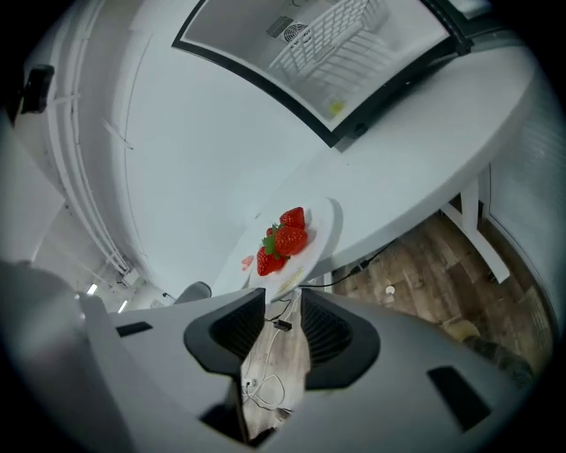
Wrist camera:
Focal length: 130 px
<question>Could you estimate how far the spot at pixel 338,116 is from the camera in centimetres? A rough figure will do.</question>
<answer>19</answer>
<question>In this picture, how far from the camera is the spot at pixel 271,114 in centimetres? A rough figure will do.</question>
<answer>49</answer>
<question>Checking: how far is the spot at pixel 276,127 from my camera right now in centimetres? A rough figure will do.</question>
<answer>52</answer>
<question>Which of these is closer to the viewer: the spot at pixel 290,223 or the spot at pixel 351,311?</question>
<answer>spot at pixel 351,311</answer>
